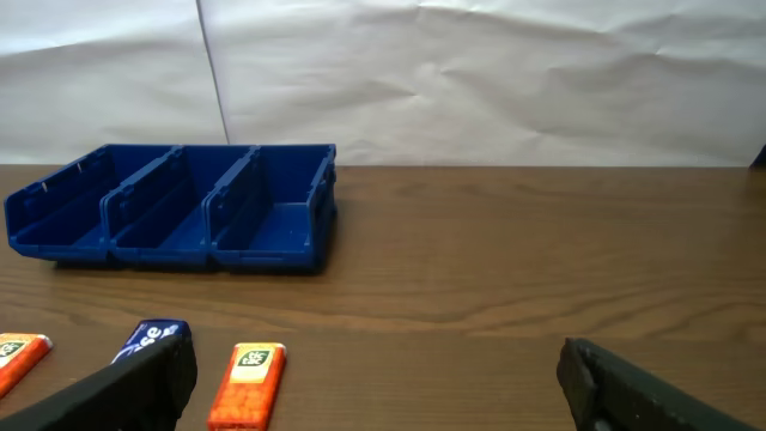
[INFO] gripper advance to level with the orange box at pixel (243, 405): 8.9 centimeters.
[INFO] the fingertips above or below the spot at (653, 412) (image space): Above.
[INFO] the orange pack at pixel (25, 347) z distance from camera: 29.5 centimeters.
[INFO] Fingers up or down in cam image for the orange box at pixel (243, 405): Down.
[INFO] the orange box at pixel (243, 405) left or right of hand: Left.
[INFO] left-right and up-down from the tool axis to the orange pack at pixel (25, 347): Left 27.2 centimeters, down 15.1 centimeters.
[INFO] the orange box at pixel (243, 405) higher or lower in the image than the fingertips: Lower.
